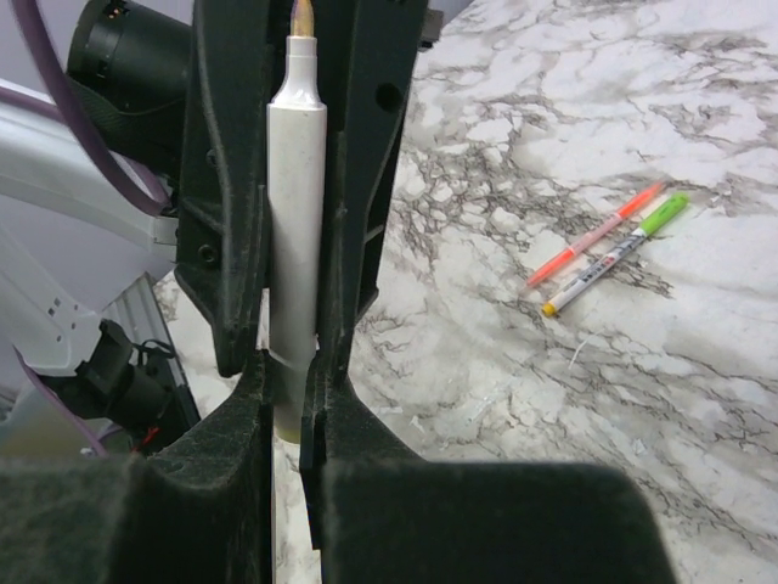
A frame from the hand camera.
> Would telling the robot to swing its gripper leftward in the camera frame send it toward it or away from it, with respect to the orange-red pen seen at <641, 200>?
away from it
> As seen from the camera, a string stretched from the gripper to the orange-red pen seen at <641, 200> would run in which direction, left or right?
right
